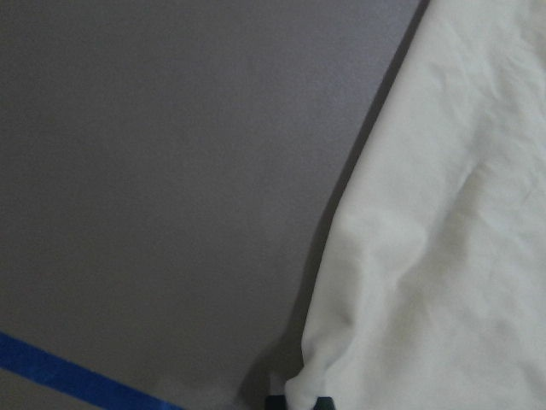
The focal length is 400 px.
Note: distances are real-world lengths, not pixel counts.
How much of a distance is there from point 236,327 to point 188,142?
73 mm

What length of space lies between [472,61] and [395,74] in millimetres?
43

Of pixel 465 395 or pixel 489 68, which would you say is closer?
pixel 465 395

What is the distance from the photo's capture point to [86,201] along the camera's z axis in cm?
13.6

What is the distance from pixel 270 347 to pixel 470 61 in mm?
161

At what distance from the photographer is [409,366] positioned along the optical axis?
165 millimetres

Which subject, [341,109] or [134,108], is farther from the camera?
[341,109]

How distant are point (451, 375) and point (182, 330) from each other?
11.6 centimetres

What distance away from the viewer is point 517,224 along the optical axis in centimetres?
19.1

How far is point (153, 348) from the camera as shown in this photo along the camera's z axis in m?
0.144

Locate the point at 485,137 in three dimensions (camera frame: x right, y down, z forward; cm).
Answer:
(10.1, -3.3, 18.9)

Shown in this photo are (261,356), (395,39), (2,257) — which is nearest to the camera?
(2,257)

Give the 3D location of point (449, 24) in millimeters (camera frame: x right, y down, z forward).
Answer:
(83, -87, 187)

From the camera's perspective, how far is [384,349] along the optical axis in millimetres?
163

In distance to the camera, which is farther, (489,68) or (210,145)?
(489,68)

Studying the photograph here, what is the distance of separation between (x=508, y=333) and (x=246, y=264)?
0.420 feet

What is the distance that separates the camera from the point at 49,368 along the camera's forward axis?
0.132 metres

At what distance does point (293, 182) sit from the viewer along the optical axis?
0.162 m

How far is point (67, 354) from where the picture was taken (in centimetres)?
13.4

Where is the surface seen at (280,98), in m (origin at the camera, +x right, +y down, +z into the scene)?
(0.003, -0.044, 0.160)

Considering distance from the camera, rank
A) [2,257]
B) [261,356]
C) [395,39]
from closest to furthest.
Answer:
[2,257] → [261,356] → [395,39]

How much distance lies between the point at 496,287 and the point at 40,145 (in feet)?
0.644

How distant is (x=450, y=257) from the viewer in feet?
0.579
